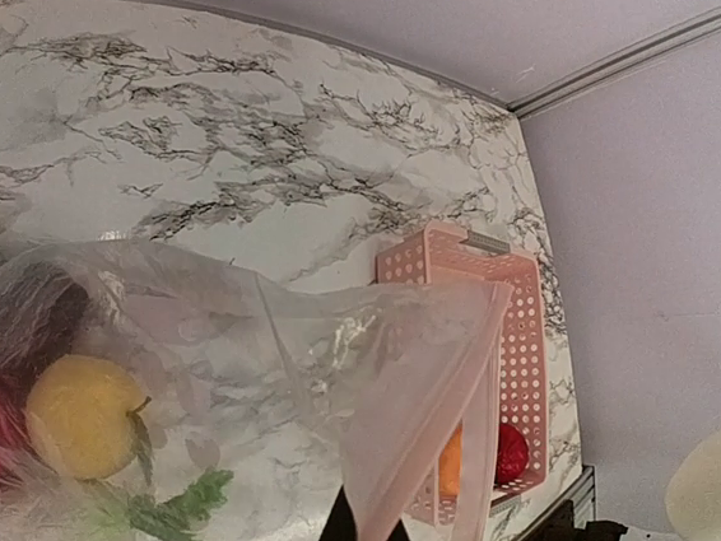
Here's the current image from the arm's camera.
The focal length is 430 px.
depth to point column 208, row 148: 14.3 in
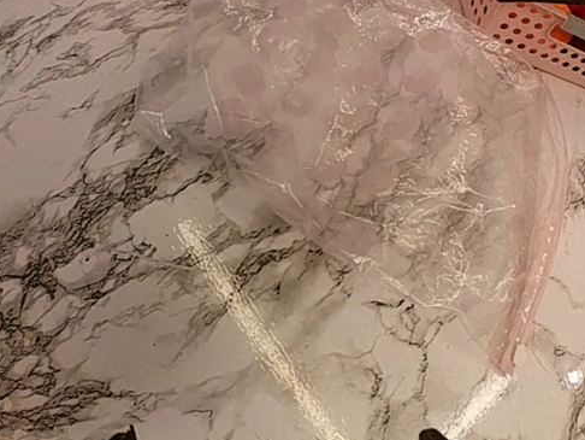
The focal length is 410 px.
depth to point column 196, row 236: 9.7 in
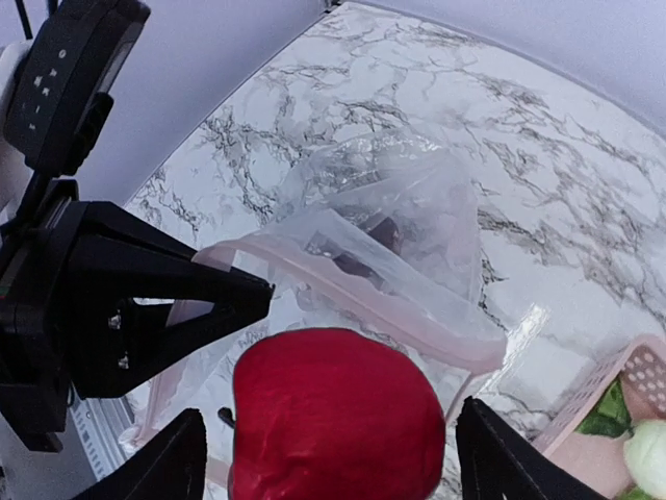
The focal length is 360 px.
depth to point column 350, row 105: 18.0 in
